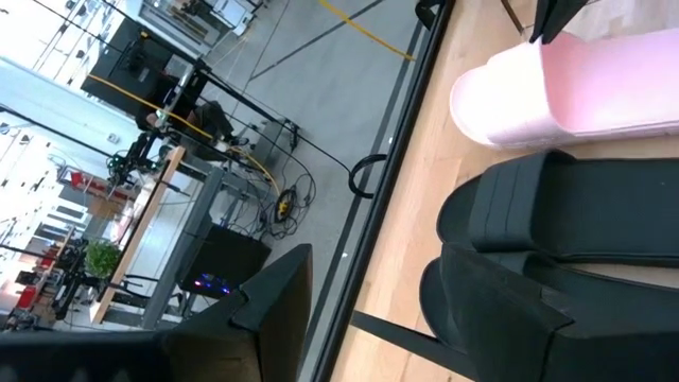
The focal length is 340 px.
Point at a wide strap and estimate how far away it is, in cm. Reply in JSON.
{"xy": [501, 218], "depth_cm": 29.2}
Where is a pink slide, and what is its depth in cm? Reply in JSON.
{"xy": [571, 90], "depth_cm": 31.7}
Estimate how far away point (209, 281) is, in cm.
233.4
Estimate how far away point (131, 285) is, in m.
2.65
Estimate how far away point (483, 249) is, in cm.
30.1
